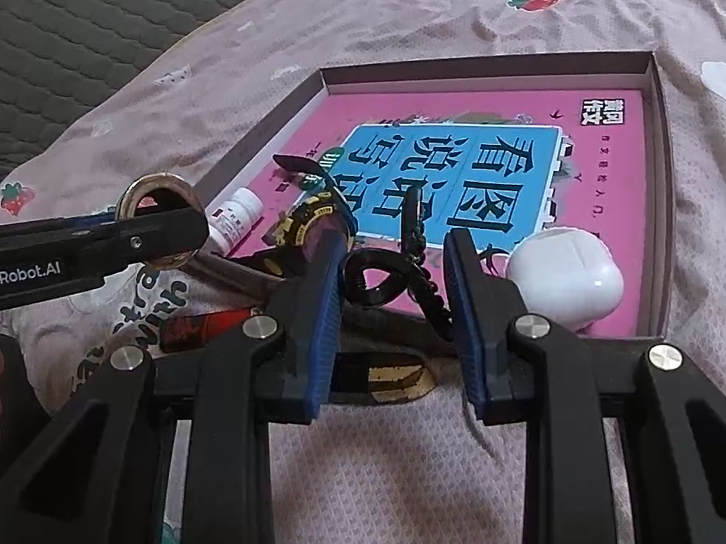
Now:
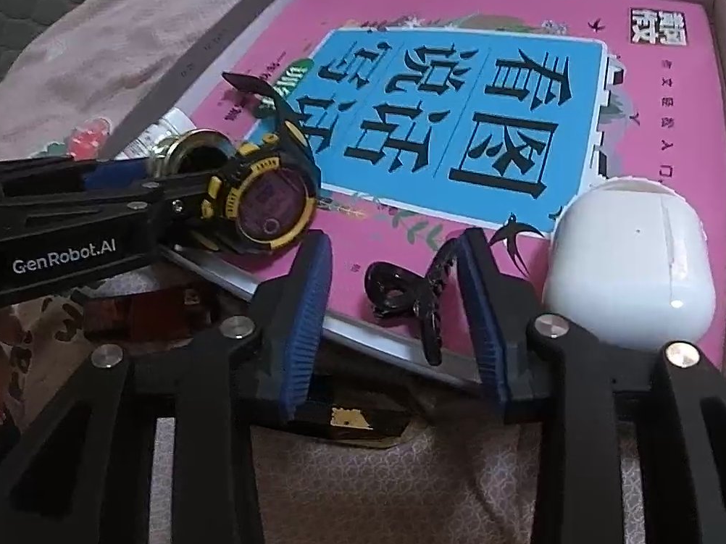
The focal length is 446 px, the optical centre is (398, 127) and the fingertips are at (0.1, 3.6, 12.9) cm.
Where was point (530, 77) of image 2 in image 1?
[504, 155]
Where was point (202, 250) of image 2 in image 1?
[268, 277]
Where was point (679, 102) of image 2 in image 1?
[612, 164]
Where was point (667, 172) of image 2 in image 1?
[599, 210]
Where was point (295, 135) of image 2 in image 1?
[339, 195]
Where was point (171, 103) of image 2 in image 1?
[229, 179]
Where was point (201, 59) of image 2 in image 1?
[253, 145]
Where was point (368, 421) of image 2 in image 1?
[397, 373]
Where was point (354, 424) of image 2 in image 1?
[386, 377]
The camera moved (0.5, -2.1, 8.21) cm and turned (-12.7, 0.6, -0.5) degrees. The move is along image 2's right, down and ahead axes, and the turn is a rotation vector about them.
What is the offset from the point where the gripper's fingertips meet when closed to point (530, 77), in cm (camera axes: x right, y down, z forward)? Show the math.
In image 1: (504, 155)
Lens distortion: small
Without the rotation = (504, 155) rotated by (12.7, -0.6, 0.5) degrees = (500, 56)
Parallax in x = 500 - 530 = -30 px
Pixels from centre = 500 - 398 = 102 px
Depth = (focal length * move right - pixels from centre * move ahead) / parallax = (446 * 0.5 - 102 * 8.21) / (-30) = (223 - 837.42) / (-30) = -614.42 / (-30) = 20.5 cm
Right of the camera ≈ 6.3 cm
Down from the camera ≈ -2.4 cm
Offset = (right, down, depth) - fingertips = (6.3, -2.4, 20.5) - (0.1, 3.6, 12.9) = (6.2, -6.0, 7.6) cm
Between the fingers? no
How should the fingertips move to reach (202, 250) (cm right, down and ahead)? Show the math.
In image 1: (268, 277)
Lens distortion: significant, but it mostly cancels in the depth
Without the rotation = (268, 277) rotated by (12.7, -0.6, 0.5) degrees = (268, 172)
Parallax in y = 172 - 250 = -78 px
Pixels from centre = 172 - 127 = 45 px
Depth = (focal length * move down - pixels from centre * move ahead) / parallax = (446 * (-2.1) - 45 * 8.21) / (-78) = (-936.6 - 369.45) / (-78) = -1306.05 / (-78) = 16.7 cm
Right of the camera ≈ -8.1 cm
Down from the camera ≈ 5.1 cm
Offset = (right, down, depth) - fingertips = (-8.1, 5.1, 16.7) - (0.1, 3.6, 12.9) = (-8.2, 1.5, 3.8) cm
Between the fingers? no
